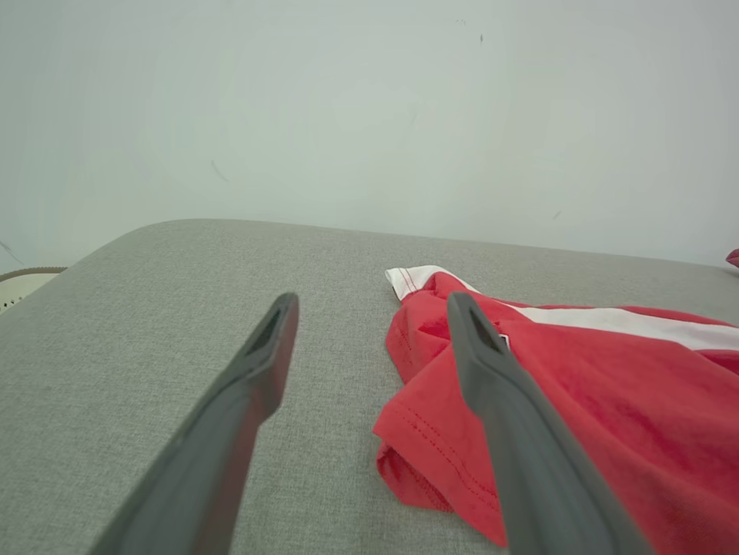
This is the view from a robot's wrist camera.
Which lies at a shorter distance from the camera: pixel (351, 317) or pixel (408, 526)?

Pixel (408, 526) is nearer the lens.

From the viewpoint of this shot, is pixel (250, 410) under 3.5cm away? Return a boolean.

false

Depth of pixel (8, 116) from the viewer?

Its depth is about 55.5cm.

I'm checking: pixel (256, 147) further than 20cm from the camera? Return a boolean.

true

Estimate the true distance between pixel (412, 28) and pixel (462, 146).

Somewhere around 17.3cm.

